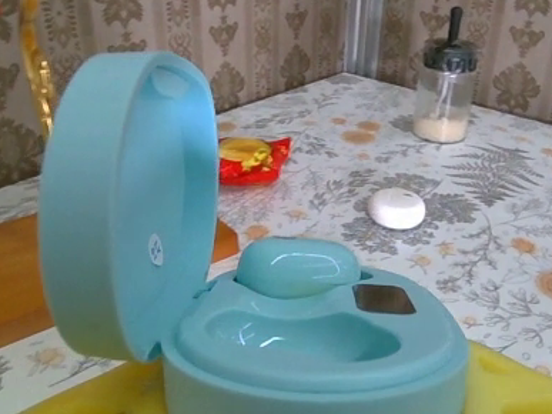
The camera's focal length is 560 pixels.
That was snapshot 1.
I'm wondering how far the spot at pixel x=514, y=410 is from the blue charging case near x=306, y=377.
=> 0.029 metres
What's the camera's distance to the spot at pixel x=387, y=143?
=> 0.634 metres
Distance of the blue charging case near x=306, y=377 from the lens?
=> 0.057 metres
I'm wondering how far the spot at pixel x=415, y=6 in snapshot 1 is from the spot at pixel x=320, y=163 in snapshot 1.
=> 0.388 metres
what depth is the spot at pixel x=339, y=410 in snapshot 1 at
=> 0.056 metres
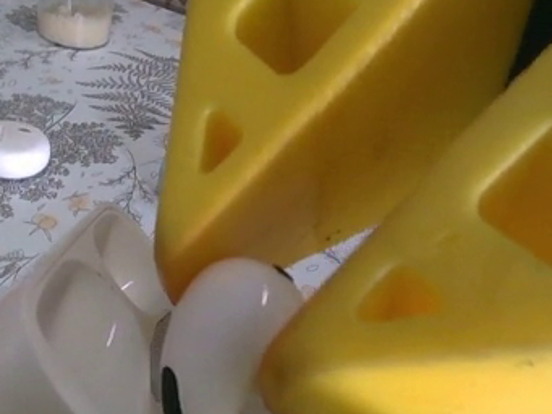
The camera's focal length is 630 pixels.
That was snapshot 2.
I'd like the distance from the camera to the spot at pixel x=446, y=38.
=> 0.071 metres
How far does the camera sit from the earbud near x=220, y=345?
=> 0.059 metres
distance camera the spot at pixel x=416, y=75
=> 0.072 metres
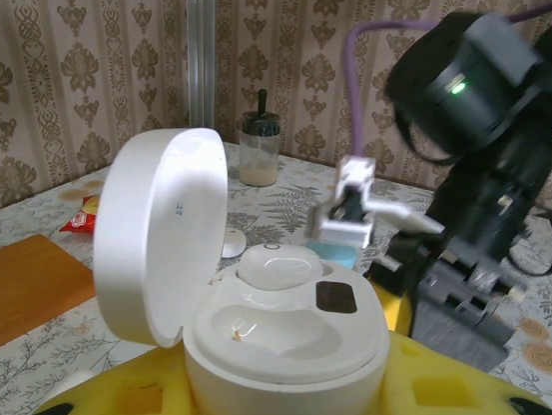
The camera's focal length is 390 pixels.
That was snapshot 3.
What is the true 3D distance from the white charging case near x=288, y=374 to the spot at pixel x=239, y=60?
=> 0.822 metres
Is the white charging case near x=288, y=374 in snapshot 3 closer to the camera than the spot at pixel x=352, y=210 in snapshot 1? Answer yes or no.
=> yes
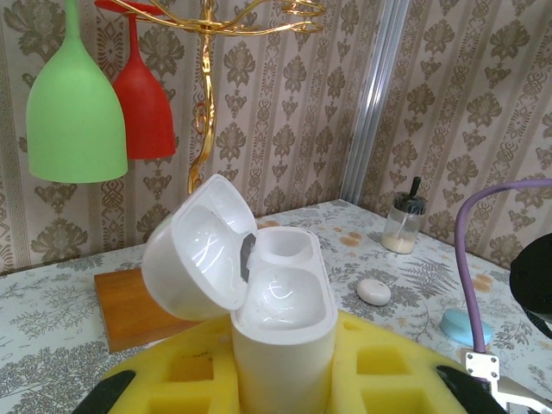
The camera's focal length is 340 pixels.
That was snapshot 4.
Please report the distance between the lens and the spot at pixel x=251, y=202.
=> 0.712 metres
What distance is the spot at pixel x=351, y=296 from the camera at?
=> 0.497 metres
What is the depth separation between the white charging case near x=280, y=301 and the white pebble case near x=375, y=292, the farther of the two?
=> 0.415 metres
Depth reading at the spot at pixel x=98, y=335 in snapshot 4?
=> 0.353 metres
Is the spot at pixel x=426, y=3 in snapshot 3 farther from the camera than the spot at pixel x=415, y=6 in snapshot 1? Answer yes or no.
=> no
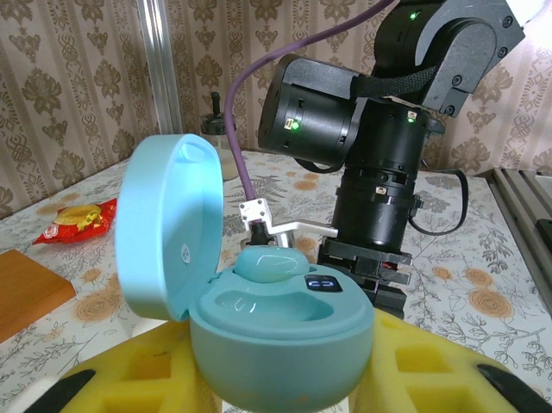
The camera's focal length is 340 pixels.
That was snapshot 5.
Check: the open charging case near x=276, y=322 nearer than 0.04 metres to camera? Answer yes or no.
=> no
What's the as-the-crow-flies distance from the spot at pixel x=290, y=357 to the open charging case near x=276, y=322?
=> 0.006 metres
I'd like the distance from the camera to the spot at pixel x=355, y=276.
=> 0.224 metres
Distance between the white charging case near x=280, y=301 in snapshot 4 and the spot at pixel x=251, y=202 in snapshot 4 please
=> 0.648 metres
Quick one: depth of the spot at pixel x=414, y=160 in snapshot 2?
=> 0.088 metres
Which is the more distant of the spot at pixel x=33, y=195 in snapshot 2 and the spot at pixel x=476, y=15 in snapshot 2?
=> the spot at pixel x=33, y=195 in snapshot 2
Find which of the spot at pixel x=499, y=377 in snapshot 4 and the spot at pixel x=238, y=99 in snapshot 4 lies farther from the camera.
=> the spot at pixel x=238, y=99 in snapshot 4
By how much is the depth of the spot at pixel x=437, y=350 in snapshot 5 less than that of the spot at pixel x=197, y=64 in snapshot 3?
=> 0.756 metres
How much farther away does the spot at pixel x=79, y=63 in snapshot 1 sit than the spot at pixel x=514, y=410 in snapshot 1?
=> 0.494 metres
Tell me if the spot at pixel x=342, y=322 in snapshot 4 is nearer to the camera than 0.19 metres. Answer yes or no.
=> yes
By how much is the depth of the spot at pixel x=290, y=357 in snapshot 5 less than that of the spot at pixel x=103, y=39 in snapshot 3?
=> 0.566 metres
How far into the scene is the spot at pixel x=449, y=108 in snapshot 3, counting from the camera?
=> 0.217 metres
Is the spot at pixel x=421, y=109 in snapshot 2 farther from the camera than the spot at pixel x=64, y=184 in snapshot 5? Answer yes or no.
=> no
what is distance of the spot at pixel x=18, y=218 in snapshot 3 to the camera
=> 0.501 metres
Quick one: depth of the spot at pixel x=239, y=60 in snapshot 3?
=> 0.807 metres
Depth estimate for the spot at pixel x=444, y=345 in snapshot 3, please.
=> 0.201 metres
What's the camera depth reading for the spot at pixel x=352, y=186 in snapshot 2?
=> 0.079 metres
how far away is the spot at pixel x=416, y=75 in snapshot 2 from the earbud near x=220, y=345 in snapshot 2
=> 0.037 metres
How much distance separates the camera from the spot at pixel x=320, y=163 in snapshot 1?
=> 0.585 metres
